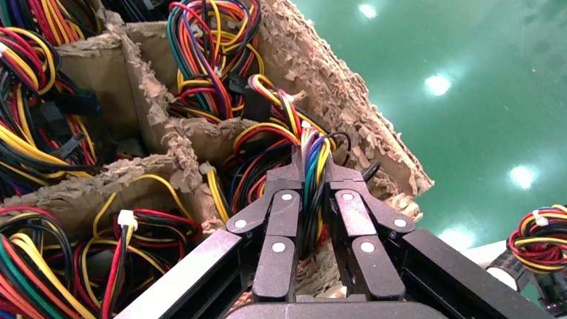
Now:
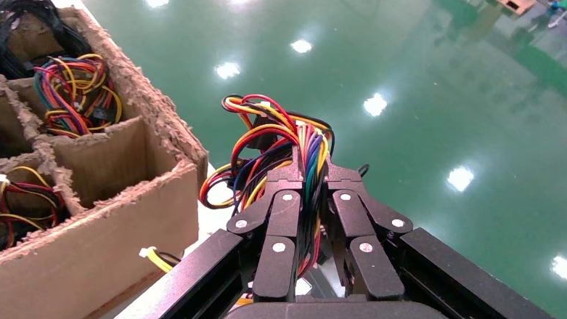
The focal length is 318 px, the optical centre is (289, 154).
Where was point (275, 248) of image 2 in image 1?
on the gripper
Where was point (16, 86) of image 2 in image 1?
[136, 33]
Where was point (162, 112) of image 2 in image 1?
[353, 101]
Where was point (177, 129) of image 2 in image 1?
[383, 135]
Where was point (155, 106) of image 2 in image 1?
[341, 89]
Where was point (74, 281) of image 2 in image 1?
out of view
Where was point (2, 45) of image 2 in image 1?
out of view
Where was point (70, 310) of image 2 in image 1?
out of view
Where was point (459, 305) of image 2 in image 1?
on the gripper
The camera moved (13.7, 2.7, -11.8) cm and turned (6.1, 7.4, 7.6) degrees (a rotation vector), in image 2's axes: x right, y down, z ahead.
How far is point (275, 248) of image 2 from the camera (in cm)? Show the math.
In image 1: it moves with the camera, so can't triangulate
Depth ~ 8.9 cm
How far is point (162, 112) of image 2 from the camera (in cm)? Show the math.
In image 1: (353, 101)
Lens distortion: small
Corrected for the turn = (353, 101) rotated by (-6.1, -7.4, -7.6) degrees = (306, 131)
Shift in x = 306 - 162 = 144 px
Pixels from centre = 306 - 289 = 17 px
Depth = (focal length * move right - pixels from centre * move ahead) / shift = (318 * 13.7 - 17 * (-11.8)) / 144 = (4356.6 - (-200.6)) / 144 = 4557.2 / 144 = 31.6 cm
